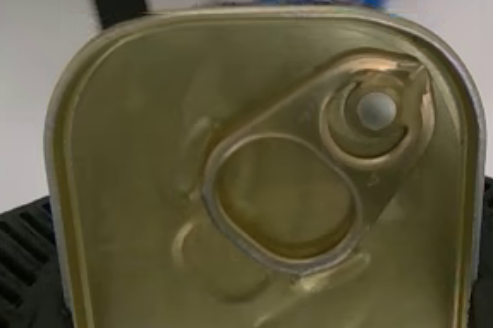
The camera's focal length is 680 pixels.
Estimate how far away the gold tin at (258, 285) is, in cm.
8.8
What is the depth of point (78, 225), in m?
0.08
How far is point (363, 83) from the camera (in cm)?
8.3
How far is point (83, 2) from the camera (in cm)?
22.7
